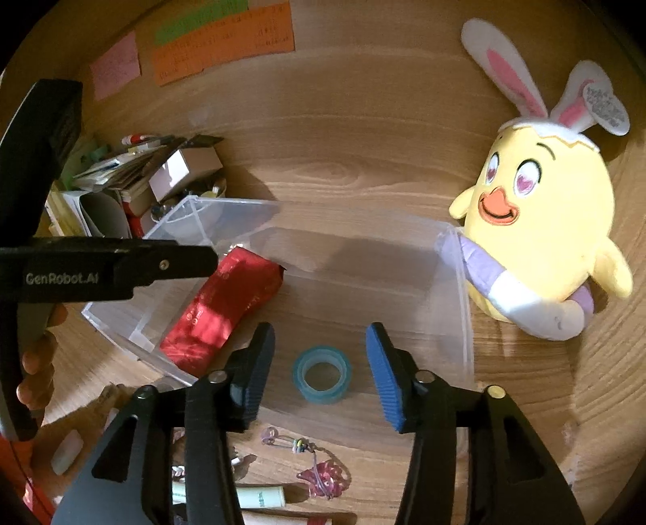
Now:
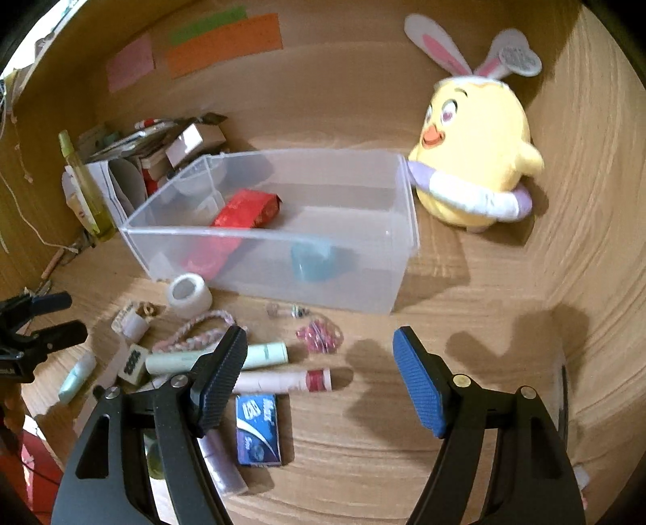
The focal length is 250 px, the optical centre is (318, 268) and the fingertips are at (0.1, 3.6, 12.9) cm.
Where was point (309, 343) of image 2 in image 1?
[311, 484]
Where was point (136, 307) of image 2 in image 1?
[115, 394]
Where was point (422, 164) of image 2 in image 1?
[483, 252]
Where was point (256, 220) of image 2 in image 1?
[252, 300]
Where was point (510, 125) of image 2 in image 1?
[598, 213]
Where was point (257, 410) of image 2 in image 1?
out of view
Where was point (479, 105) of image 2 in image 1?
[566, 174]
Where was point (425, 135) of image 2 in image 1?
[485, 199]
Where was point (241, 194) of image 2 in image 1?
[235, 257]
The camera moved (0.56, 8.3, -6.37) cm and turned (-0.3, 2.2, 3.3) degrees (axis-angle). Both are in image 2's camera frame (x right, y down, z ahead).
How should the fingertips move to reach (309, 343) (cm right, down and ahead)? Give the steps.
Same point in image 1: (311, 484)
Lens distortion: too large to triangulate
Depth by eye ~ 18.1 cm
Right of the camera ~ -0.6 cm
Down from the camera ~ 5.6 cm
Offset = (right, down, depth) - fingertips = (-0.6, 5.6, 18.1) - (0.1, 3.6, 12.9) = (-0.7, 2.0, 5.2) cm
Between the fingers? no
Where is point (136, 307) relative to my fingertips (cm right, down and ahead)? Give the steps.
Same point in image 1: (115, 394)
Lens distortion: too large to triangulate
Depth by eye ~ 20.2 cm
Right of the camera ~ -18.5 cm
Down from the camera ~ 4.0 cm
Offset = (right, down, depth) - fingertips = (-18.5, 4.0, 20.2) - (0.1, 3.6, 12.9) = (-18.6, 0.4, 7.3) cm
Between the fingers? no
